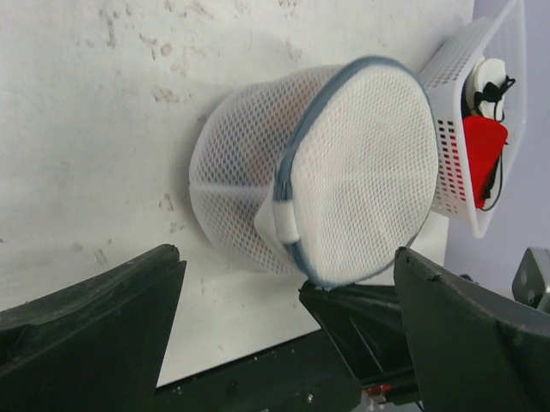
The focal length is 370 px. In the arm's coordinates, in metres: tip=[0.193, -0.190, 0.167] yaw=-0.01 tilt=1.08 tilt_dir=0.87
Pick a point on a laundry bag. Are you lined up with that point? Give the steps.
Laundry bag: at (314, 163)
Going straight down, the gripper lands at: (113, 213)
Error right in the picture ≈ 0.050 m
Error up in the picture ≈ 0.035 m
Picture right, in the arm's axes = (cos(yaw), sin(yaw)) = (cos(-0.01), sin(-0.01)) = (1.000, -0.010)
Picture up, in the arm's axes = (-sin(yaw), cos(yaw)) = (0.010, 1.000)
Move = error right × picture right + error up × picture up = 0.050 × (1.000, -0.010) + 0.035 × (0.010, 1.000) = (0.050, 0.035) m
New position = tip + move = (0.193, -0.190) + (0.050, 0.035) = (0.243, -0.155) m
Length of the move = √(0.050² + 0.035²) = 0.061 m
Lined up (within 0.02 m)? 0.061 ≥ 0.02, so no
